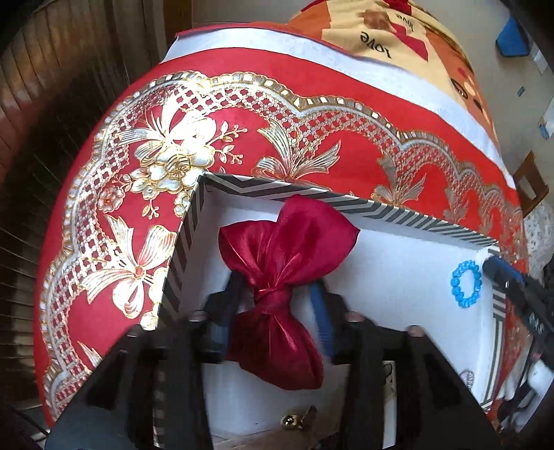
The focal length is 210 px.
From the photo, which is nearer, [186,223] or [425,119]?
[186,223]

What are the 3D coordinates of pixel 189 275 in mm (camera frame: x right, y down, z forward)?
(-47, 27, 111)

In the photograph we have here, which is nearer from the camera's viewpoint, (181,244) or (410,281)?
(181,244)

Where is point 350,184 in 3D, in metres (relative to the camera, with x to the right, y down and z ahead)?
(0.066, -0.036, 0.174)

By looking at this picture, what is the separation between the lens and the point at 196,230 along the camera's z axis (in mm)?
117

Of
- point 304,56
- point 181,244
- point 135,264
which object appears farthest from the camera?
point 304,56

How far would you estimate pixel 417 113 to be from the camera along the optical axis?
0.184 m

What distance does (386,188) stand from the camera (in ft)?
0.585

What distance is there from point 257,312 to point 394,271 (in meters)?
0.114

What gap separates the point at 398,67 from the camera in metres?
0.181

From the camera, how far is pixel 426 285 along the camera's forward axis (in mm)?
150

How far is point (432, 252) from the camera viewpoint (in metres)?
0.164

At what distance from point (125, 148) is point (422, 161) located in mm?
293

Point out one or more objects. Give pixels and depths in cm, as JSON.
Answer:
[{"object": "glossy satin cloth bow", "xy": [277, 273], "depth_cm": 10.9}, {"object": "matt white paperboard tray", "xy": [416, 277], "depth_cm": 15.1}]

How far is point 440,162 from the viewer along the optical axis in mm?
184

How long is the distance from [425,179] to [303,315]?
18.7cm

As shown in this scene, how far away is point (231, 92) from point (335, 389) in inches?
9.81

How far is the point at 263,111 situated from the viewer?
164 mm
